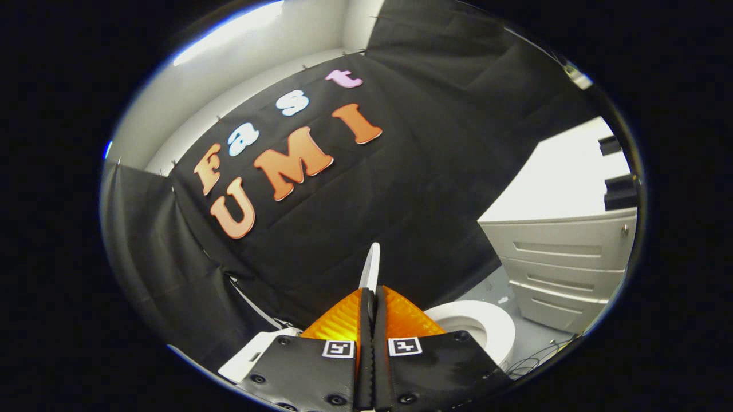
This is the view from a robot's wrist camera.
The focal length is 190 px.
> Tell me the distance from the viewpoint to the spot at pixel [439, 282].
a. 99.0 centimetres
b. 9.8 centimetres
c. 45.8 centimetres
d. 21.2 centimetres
a
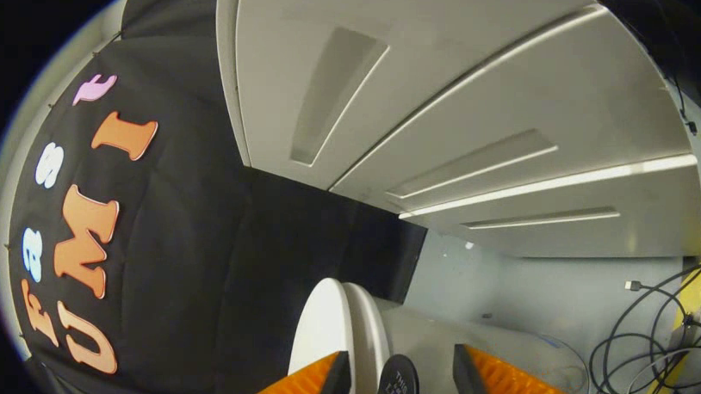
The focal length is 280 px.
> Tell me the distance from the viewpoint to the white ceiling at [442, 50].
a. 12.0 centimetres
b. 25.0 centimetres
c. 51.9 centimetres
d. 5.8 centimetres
a
